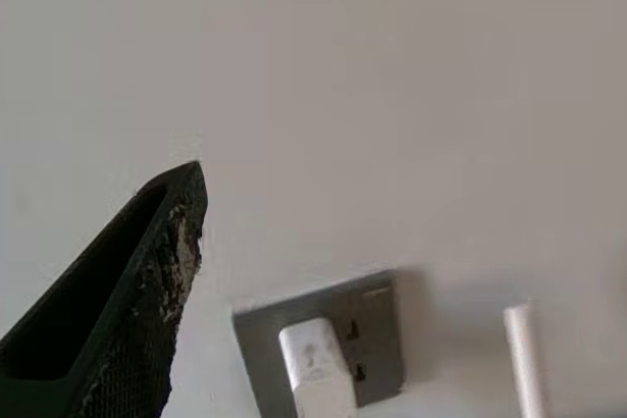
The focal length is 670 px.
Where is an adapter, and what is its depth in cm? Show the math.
Position in the image: (318, 378)
Edge pixels: (294, 394), (353, 379)
Size in the image = √((353 − 294)² + (394 − 379)²) = 61 px
True size ≈ 3.0 cm
Depth = focal length × true size ÷ size in the image = 670 × 3.0 ÷ 61 = 33.0 cm
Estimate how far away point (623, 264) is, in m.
0.411
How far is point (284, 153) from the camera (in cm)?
32.0
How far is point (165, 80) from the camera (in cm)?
29.1
